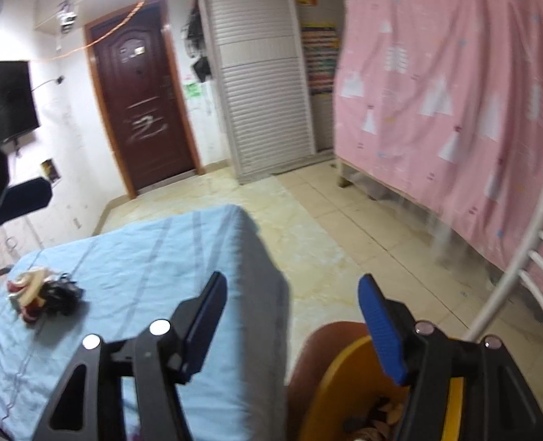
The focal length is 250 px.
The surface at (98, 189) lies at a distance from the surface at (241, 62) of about 195cm.
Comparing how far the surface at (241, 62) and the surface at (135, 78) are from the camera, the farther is the surface at (135, 78).
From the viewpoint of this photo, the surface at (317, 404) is 22cm away.
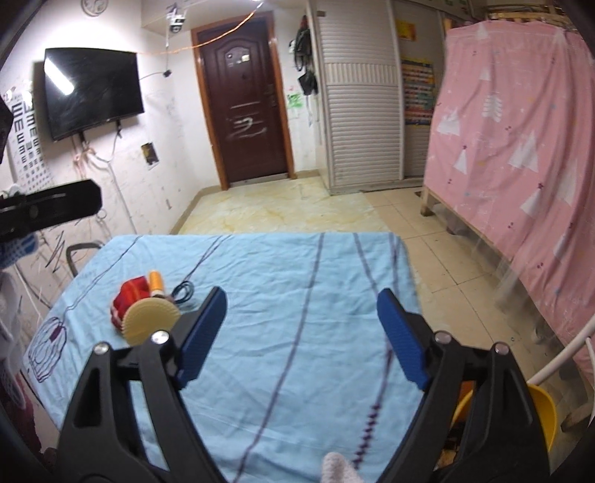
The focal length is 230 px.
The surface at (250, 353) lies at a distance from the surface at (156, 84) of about 240cm.
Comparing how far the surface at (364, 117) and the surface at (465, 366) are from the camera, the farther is the surface at (364, 117).
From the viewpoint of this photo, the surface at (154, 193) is 159cm away.
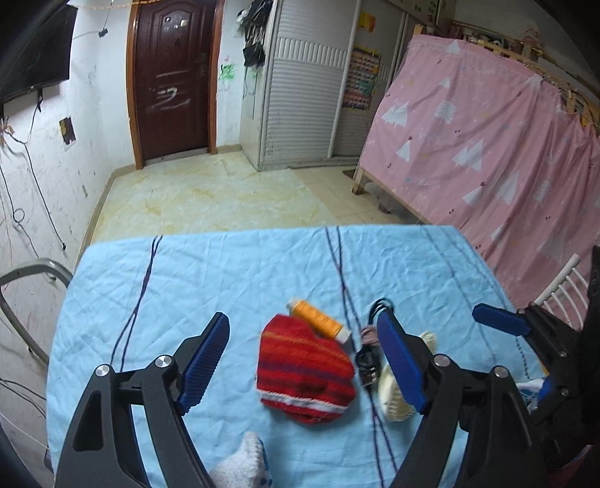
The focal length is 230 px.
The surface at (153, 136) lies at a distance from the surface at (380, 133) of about 214cm.
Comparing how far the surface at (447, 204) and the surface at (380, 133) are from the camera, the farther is the surface at (380, 133).
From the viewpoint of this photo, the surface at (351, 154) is 234cm away.
